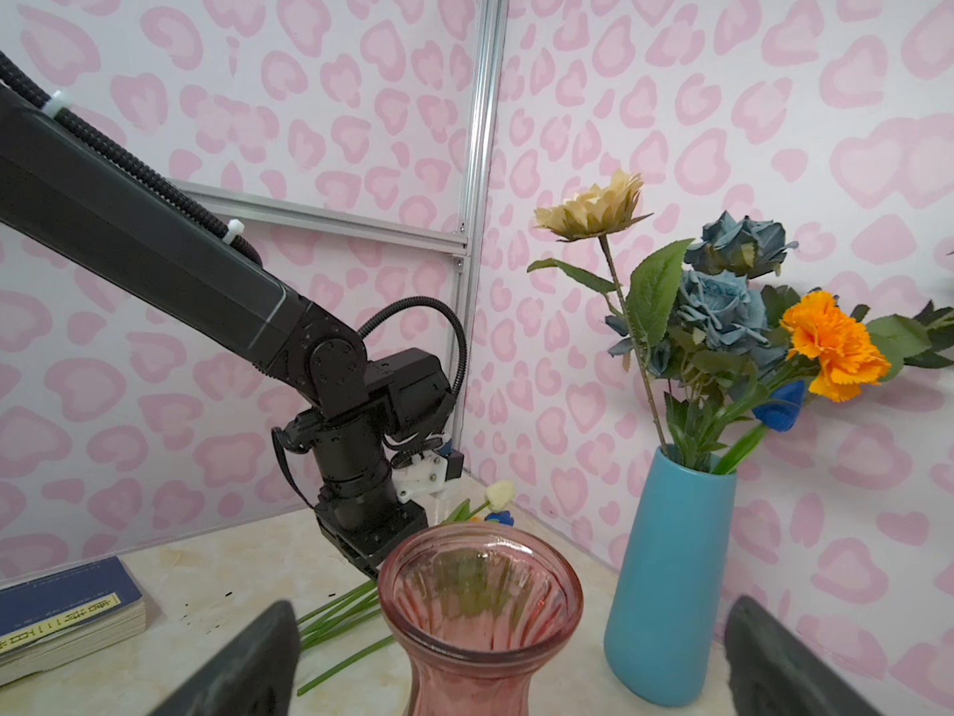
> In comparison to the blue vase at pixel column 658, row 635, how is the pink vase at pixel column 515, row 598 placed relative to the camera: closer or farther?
closer
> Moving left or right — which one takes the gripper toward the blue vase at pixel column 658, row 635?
right
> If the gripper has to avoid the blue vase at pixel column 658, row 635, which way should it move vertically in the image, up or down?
up
